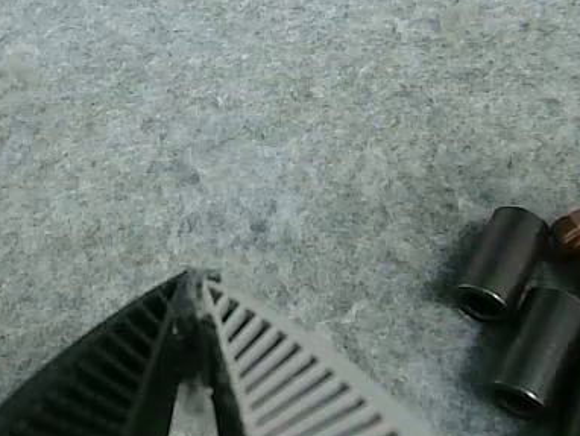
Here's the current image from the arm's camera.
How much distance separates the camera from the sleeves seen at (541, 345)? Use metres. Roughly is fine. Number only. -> 0.19
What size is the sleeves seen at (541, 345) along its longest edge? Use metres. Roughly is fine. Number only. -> 0.04
